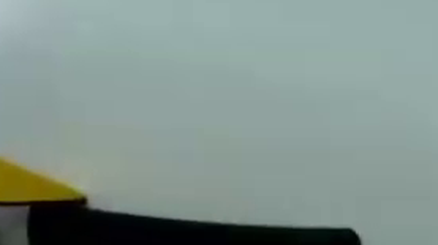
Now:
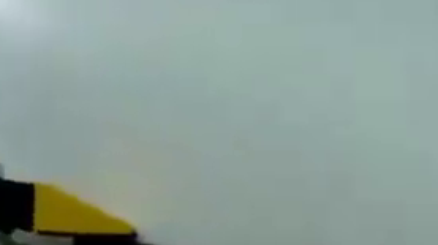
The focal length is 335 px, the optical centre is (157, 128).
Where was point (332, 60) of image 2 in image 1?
[263, 18]
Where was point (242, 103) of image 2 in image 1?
[178, 65]
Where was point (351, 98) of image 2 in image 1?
[283, 53]
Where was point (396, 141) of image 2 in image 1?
[330, 90]
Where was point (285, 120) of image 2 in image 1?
[219, 78]
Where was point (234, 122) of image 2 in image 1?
[172, 84]
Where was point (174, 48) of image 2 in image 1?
[114, 19]
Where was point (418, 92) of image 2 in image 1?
[351, 42]
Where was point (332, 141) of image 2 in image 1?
[266, 94]
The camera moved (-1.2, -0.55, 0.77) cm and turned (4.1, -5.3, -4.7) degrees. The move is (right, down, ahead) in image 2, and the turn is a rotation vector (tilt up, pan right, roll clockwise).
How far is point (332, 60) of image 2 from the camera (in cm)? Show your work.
In image 1: (263, 18)
Lens distortion: too large to triangulate
Estimated depth ≈ 12.8 cm
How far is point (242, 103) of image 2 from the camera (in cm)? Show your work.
In image 1: (178, 65)
Lens distortion: small
Without the rotation = (178, 65) rotated by (-4.1, 5.3, 4.7) degrees = (213, 92)
Disparity in x = 213 - 242 = -29 px
Pixels from centre = 213 - 157 = 56 px
Depth = (focal length · move right - pixels from centre · move ahead) / disparity = (335 · (-1.2) - 56 · 0.77) / (-29) = (-402 - 43.12) / (-29) = -445.12 / (-29) = 15.3 cm
